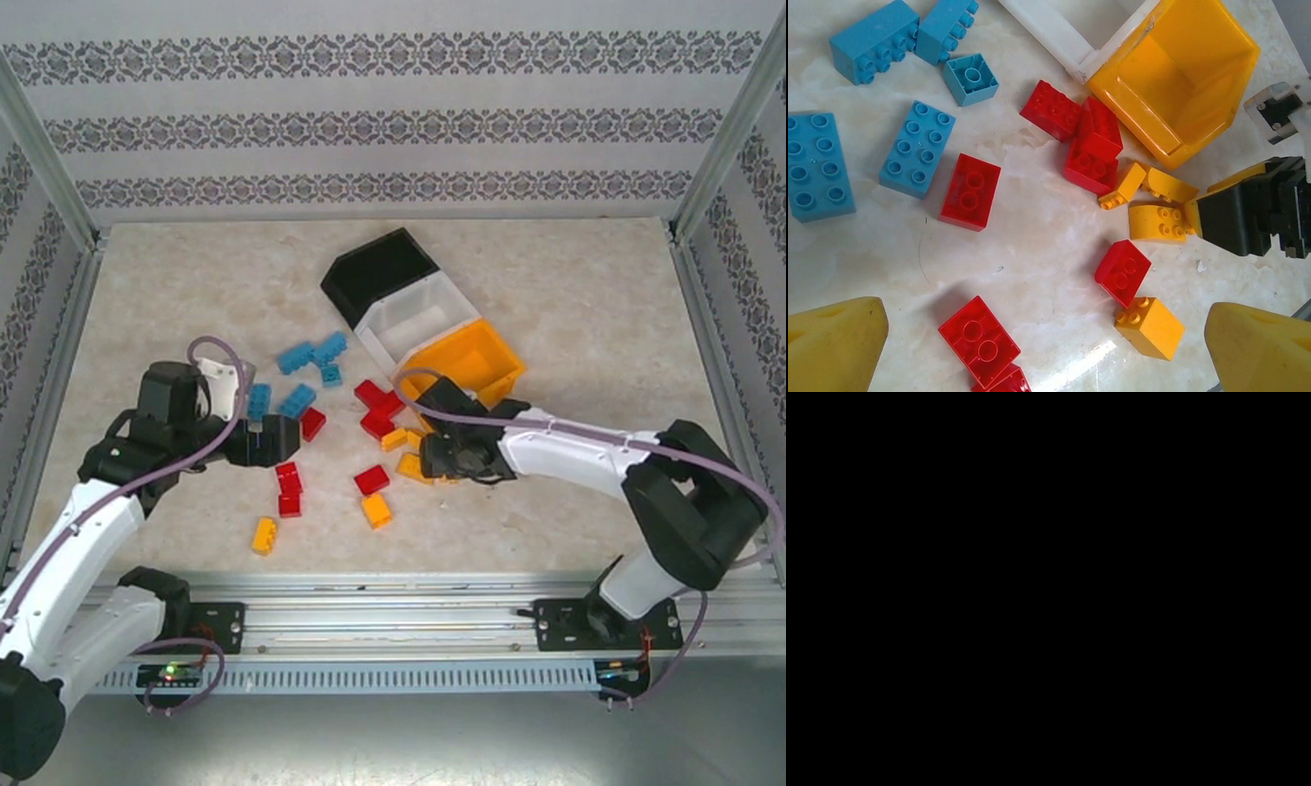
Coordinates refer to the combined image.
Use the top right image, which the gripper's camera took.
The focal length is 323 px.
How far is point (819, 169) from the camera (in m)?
0.194
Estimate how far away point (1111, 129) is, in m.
0.285
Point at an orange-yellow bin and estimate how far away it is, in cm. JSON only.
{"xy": [1229, 49], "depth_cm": 36.2}
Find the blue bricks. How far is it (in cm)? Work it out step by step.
Position in the image: (915, 147)
Edge pixels: (900, 191), (935, 108)
Size in the image = √((935 − 900)² + (191 − 108)²) = 90 px
Actual size ≈ 6.6 cm
Distance = focal length × actual size / size in the image = 323 × 6.6 / 90 = 23.7 cm
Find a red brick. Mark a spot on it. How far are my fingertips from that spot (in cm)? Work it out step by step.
Where the fingertips would meet: pixel (1046, 315), depth ≈ 9.4 cm
Red brick: pixel (980, 338), depth ≈ 20.5 cm
Forward = object depth − fingertip depth = 20.5 − 9.4 = 11.1 cm
Right of the fingertips ≈ -4.1 cm
Down from the fingertips ≈ 5.5 cm
Total distance = √(forward² + right² + down²) = √(11.1² + (-4.1)² + 5.5²) = 13.0 cm
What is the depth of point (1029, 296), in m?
0.248
